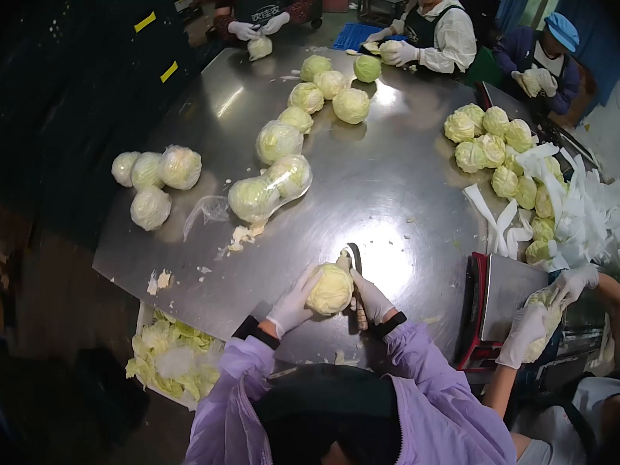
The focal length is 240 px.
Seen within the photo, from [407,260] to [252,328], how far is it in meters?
0.41

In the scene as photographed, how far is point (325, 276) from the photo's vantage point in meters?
0.49

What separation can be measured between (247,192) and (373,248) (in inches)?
13.42

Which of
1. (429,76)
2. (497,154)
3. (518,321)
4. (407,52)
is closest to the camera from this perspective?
(518,321)

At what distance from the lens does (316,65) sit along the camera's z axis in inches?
28.57

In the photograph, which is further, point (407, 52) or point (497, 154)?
point (407, 52)

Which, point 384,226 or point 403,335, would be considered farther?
point 384,226

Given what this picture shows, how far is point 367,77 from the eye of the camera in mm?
763

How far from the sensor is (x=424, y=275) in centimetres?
57.1

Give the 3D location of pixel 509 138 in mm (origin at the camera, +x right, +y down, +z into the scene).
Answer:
(728, -341, 588)

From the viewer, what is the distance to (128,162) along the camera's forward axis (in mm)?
620

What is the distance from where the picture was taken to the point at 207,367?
2.269ft

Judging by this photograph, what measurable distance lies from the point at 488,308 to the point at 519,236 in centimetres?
37.6

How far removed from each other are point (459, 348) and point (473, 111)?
798 mm

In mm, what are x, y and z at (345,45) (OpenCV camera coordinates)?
(377, -1975, 1931)

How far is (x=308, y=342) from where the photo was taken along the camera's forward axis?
53.5 centimetres

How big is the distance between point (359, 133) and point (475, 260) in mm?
542

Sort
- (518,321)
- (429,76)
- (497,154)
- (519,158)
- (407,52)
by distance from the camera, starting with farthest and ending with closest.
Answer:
(429,76) > (407,52) > (497,154) > (519,158) > (518,321)

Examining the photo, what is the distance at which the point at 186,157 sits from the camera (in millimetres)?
603

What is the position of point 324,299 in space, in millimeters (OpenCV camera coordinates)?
(29, 135, 470)

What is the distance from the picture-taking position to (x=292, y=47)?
38.06 inches

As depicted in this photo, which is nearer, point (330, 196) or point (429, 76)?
point (330, 196)

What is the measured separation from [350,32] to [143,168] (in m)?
2.78
